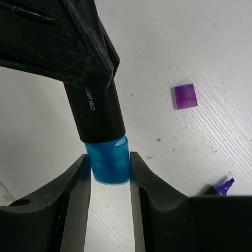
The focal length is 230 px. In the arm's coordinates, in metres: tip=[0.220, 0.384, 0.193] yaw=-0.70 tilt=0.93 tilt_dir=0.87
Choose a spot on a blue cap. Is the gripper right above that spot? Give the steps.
Blue cap: pixel (106, 155)
Going straight down, the gripper lands at: (110, 157)
Offset right in the picture ≈ -0.002 m
Offset up in the picture ≈ 0.002 m
Picture right, in the arm's axes = (cos(yaw), sin(yaw)) = (cos(-0.70), sin(-0.70)) = (0.765, -0.644)
Picture up, in the arm's axes = (-sin(yaw), cos(yaw)) = (0.644, 0.765)
Move = offset right · picture right + offset up · picture up = -0.002 · (0.765, -0.644) + 0.002 · (0.644, 0.765) = (0.000, 0.003) m
Target = tip + move = (0.220, 0.384) + (0.000, 0.003) = (0.220, 0.387) m
Distance to move = √(0.000² + 0.003²) = 0.003 m
Lined up (within 0.02 m)? 0.003 < 0.02, so yes
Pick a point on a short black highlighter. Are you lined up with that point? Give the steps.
Short black highlighter: pixel (98, 111)
Going straight down, the gripper lands at: (110, 157)
Offset right in the picture ≈ -0.006 m
Offset up in the picture ≈ 0.027 m
Picture right, in the arm's axes = (cos(yaw), sin(yaw)) = (cos(-0.70), sin(-0.70)) = (0.765, -0.644)
Picture up, in the arm's axes = (-sin(yaw), cos(yaw)) = (0.644, 0.765)
Move = offset right · picture right + offset up · picture up = -0.006 · (0.765, -0.644) + 0.027 · (0.644, 0.765) = (0.013, 0.025) m
Target = tip + move = (0.220, 0.384) + (0.013, 0.025) = (0.233, 0.409) m
Distance to move = √(0.013² + 0.025²) = 0.028 m
Lined up (within 0.02 m)? 0.028 ≥ 0.02, so no
